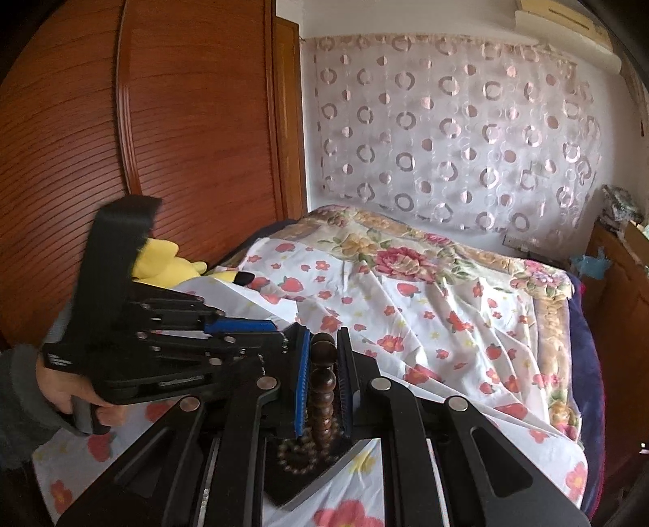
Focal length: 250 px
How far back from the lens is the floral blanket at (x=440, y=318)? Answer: Approximately 66.8 centimetres
